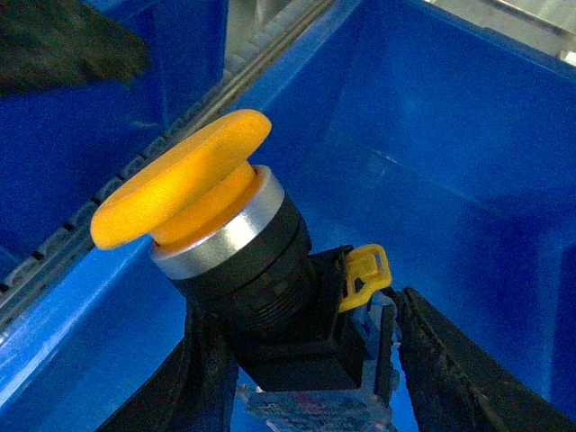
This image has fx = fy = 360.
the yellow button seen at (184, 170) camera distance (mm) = 66
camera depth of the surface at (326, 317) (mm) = 79
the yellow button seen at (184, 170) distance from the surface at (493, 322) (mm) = 401
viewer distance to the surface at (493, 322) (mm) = 371
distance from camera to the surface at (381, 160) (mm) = 447
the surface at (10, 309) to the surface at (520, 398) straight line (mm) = 395
